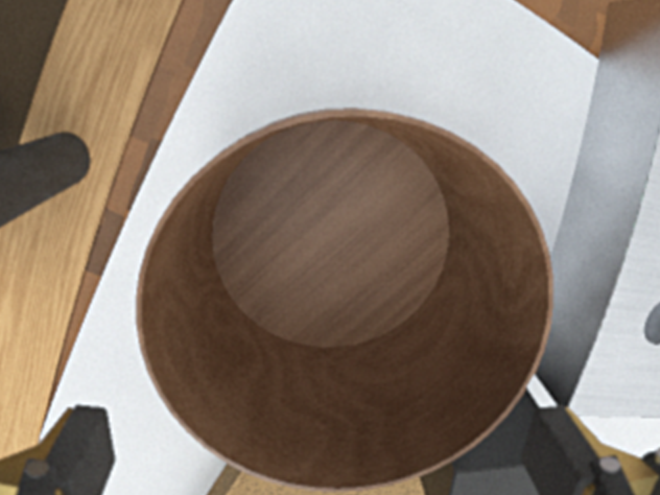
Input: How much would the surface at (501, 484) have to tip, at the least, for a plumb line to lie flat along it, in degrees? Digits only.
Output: 90
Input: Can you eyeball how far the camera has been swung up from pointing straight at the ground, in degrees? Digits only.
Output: 18
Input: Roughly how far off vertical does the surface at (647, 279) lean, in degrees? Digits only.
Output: 90
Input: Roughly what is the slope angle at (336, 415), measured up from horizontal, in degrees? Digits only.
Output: 84
